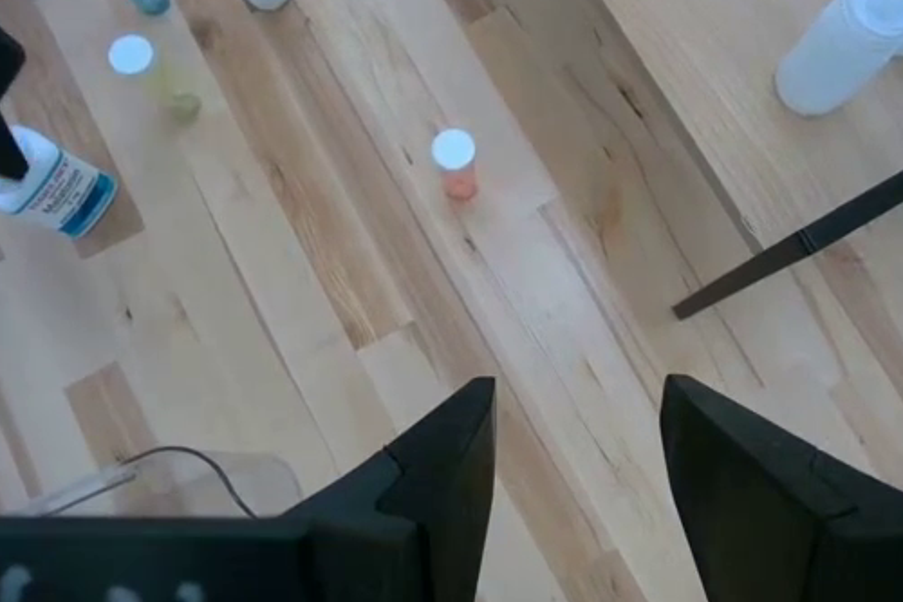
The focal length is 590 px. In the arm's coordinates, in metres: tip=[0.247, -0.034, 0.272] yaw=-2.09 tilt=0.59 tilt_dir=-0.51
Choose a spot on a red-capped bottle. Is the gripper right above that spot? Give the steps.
Red-capped bottle: at (456, 159)
Where the gripper would land: (543, 428)
Gap right in the image ≈ -0.053 m
Gap up in the image ≈ 0.156 m
Image right, in the arm's axes = (cos(yaw), sin(yaw)) = (cos(-2.09), sin(-2.09)) = (-0.496, -0.868)
Image up, in the arm's axes = (-sin(yaw), cos(yaw)) = (0.868, -0.496)
Move = gap right × image right + gap up × image up = -0.053 × (-0.496, -0.868) + 0.156 × (0.868, -0.496) = (0.162, -0.031) m
New position = tip + move = (0.247, -0.034) + (0.162, -0.031) = (0.409, -0.065) m
Distance to move = √(0.162² + (-0.031)²) = 0.165 m
Lined up (within 0.02 m)? 0.165 ≥ 0.02, so no
